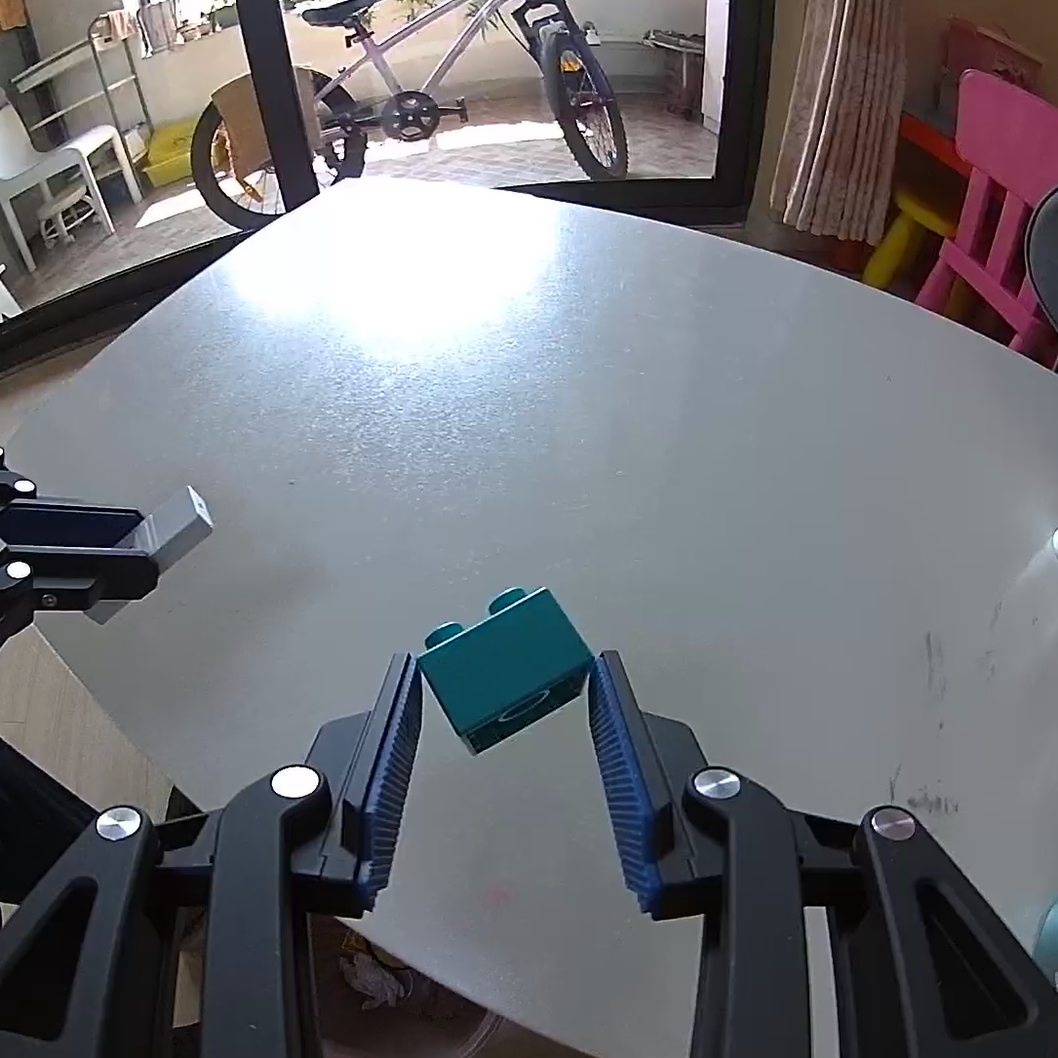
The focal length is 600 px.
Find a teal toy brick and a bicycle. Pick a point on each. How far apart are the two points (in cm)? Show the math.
Teal toy brick: pixel (520, 664), depth ≈ 11.6 cm
Bicycle: pixel (579, 96), depth ≈ 132.8 cm
Offset across the image ≈ 121.6 cm
Depth offset = 132.8 − 11.6 = 121.2 cm
Total distance = √(offset across the image² + depth offset²) = √(121.6² + 121.2²) = 171.7 cm
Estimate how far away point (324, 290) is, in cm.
43.7
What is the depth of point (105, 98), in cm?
174.4
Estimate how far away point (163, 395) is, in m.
0.375
